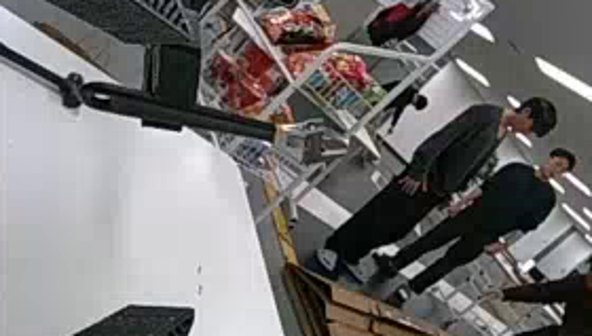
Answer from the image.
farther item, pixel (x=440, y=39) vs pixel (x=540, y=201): pixel (x=540, y=201)
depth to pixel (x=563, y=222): 6.61 m
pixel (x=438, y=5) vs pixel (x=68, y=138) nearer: pixel (x=68, y=138)
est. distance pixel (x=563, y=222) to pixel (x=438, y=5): 6.61 m
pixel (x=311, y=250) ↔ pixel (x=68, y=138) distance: 2.44 m
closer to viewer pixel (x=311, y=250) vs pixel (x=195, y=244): pixel (x=195, y=244)
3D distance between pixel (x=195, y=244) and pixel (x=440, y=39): 0.95 m
